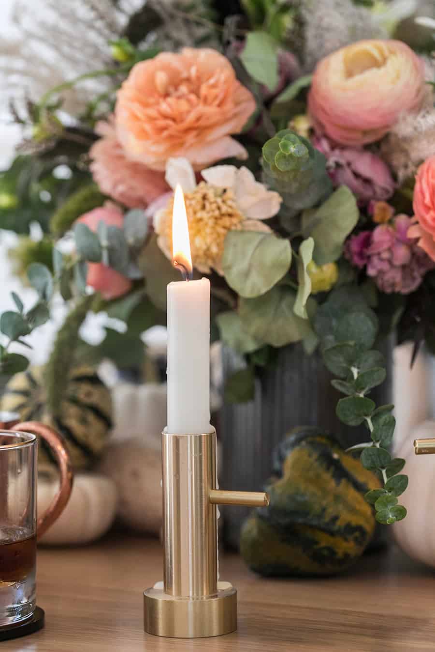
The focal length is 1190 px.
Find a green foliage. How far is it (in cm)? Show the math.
Pixel: (357, 381)
Opposite edges: (336, 290), (395, 522)
Span in the image = sqrt((395 - 336)^2 + (522 - 290)^2) = 239 px
Actual span: about 12.8 cm
Distance = focal length * actual span / span in the image = 1190 * 12.8 / 239 = 63.7 cm
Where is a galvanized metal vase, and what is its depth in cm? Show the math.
Pixel: (279, 417)
Opposite edges: (220, 485), (384, 338)
Span in the image = sqrt((384 - 220)^2 + (485 - 338)^2) = 220 px
Actual span: about 14.2 cm
Distance = focal length * actual span / span in the image = 1190 * 14.2 / 220 = 76.8 cm
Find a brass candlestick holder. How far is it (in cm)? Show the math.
Pixel: (192, 542)
Opposite edges: (190, 636), (196, 435)
Span in the image = sqrt((196 - 190)^2 + (636 - 435)^2) = 201 px
Actual span: about 10.0 cm
Distance = focal length * actual span / span in the image = 1190 * 10.0 / 201 = 59.2 cm
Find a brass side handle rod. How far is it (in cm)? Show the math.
Pixel: (239, 497)
Opposite edges: (209, 495), (268, 499)
Span in the image = sqrt((268 - 209)^2 + (499 - 495)^2) = 59 px
Actual span: about 2.9 cm
Distance = focal length * actual span / span in the image = 1190 * 2.9 / 59 = 58.5 cm
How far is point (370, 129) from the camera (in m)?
0.69
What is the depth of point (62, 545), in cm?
78.6
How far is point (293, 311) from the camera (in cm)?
68.1
